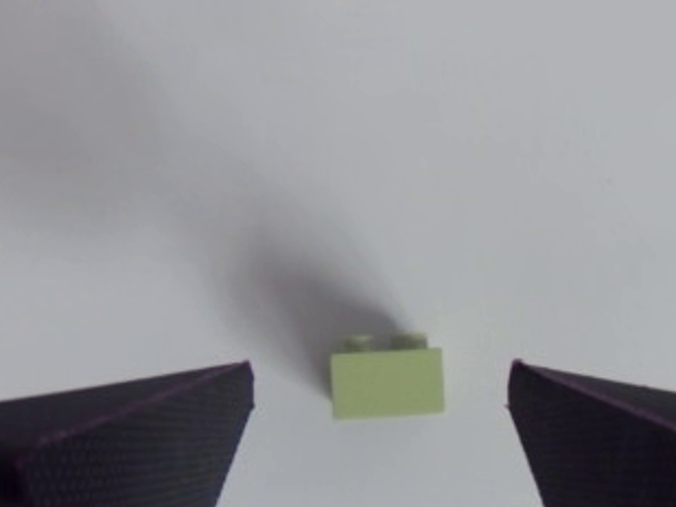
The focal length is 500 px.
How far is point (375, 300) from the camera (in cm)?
16.8
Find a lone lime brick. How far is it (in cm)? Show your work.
Pixel: (388, 379)
Opposite edges: (330, 379), (442, 373)
Apparent size = sqrt((442 - 330)^2 + (379 - 373)^2) = 112 px
True size ≈ 3.1 cm
Distance = focal length * true size / apparent size = 500 * 3.1 / 112 = 13.8 cm
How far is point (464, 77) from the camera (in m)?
0.184
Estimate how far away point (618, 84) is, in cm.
19.0
